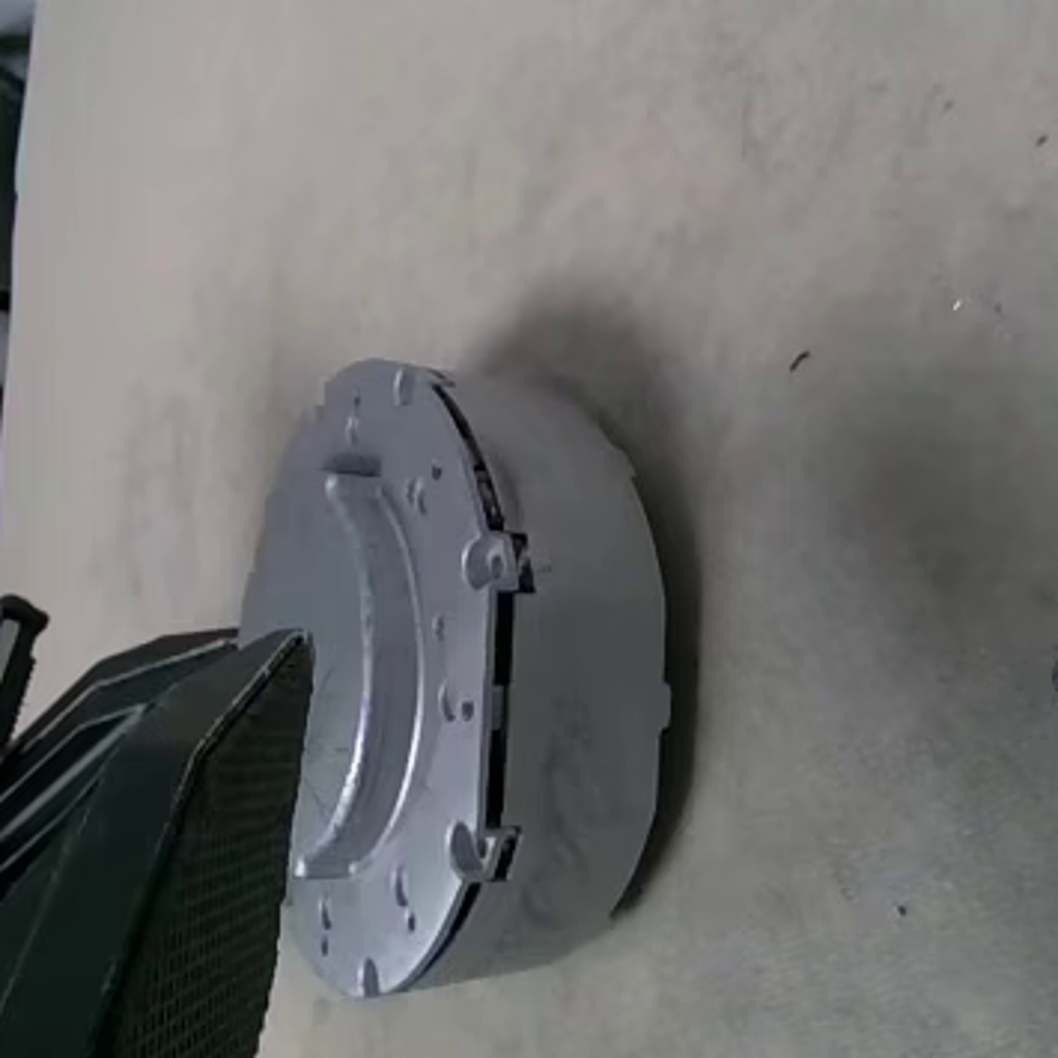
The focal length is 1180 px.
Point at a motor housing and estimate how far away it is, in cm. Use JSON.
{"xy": [564, 651], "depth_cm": 13.1}
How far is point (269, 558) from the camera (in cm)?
17.9
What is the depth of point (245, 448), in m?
0.293
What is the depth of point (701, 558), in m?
0.142
